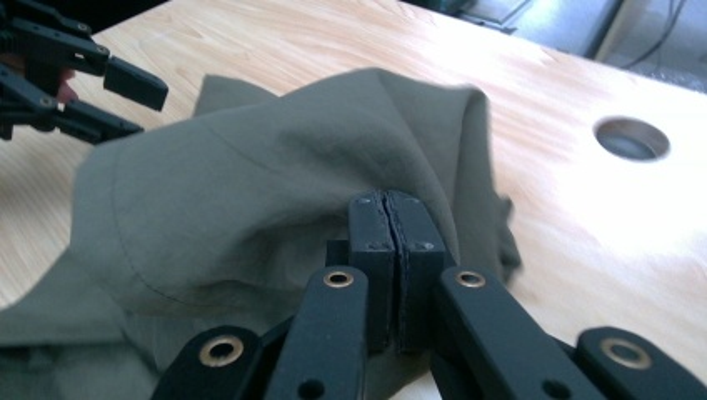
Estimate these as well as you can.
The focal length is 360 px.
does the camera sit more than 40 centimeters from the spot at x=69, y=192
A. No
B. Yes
A. No
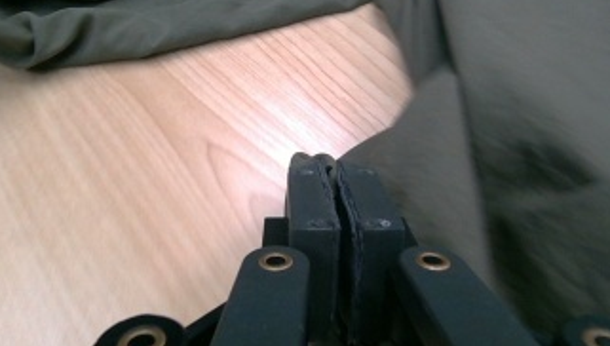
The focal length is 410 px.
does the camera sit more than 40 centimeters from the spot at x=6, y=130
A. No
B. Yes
A. No
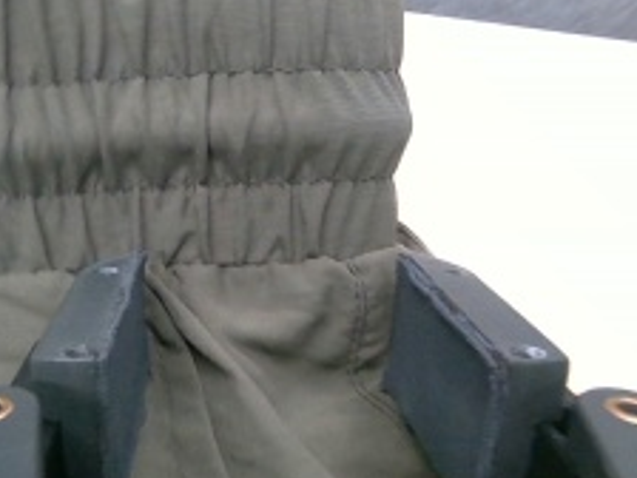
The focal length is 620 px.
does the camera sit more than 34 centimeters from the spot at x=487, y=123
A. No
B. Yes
A. No
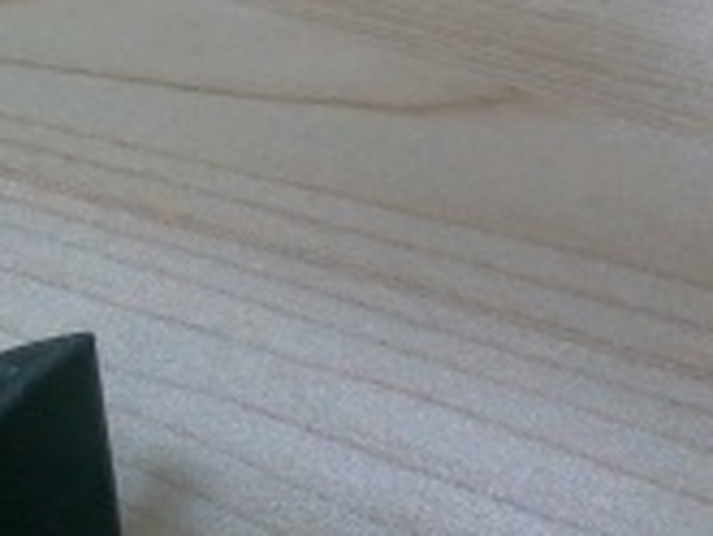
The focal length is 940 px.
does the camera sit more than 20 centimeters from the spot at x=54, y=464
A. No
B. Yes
A. No
